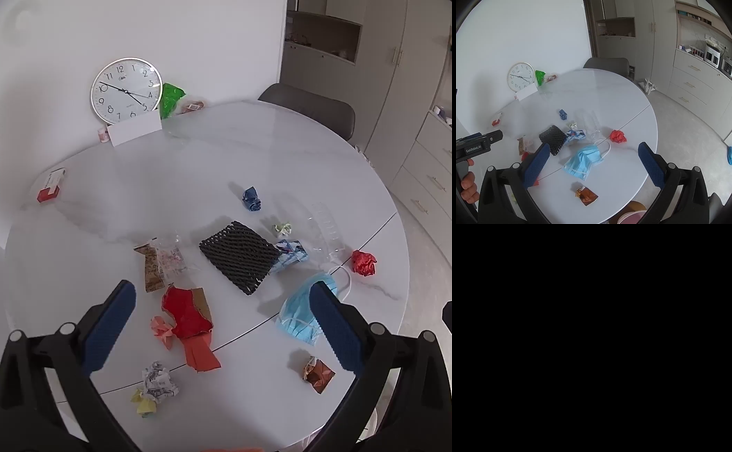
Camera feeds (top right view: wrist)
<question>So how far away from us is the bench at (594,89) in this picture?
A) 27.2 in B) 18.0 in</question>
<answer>A) 27.2 in</answer>
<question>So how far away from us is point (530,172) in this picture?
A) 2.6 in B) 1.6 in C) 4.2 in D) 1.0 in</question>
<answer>A) 2.6 in</answer>
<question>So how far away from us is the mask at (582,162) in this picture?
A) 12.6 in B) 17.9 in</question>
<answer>A) 12.6 in</answer>
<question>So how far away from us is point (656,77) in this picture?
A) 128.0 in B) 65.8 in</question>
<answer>B) 65.8 in</answer>
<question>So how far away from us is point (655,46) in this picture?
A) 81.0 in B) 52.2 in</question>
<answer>B) 52.2 in</answer>
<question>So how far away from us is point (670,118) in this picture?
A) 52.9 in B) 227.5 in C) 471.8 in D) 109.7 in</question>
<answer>A) 52.9 in</answer>
